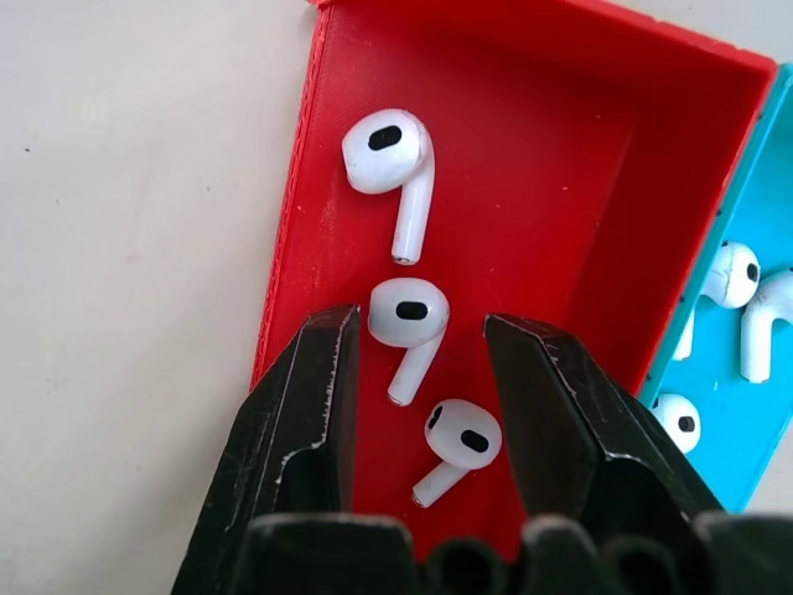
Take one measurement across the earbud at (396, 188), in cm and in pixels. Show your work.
Real size ≈ 3.0 cm
Edge pixels: (377, 112), (415, 263)
Apparent size = sqrt((415 - 377)^2 + (263 - 112)^2) = 156 px
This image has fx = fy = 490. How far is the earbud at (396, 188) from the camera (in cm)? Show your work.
Depth = focal length * real size / apparent size = 490 * 3.0 / 156 = 9.4 cm
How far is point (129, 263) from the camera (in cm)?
10.2
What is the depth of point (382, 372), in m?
0.112
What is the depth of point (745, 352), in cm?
12.1
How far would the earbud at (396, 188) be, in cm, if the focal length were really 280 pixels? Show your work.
Depth = focal length * real size / apparent size = 280 * 3.0 / 156 = 5.4 cm
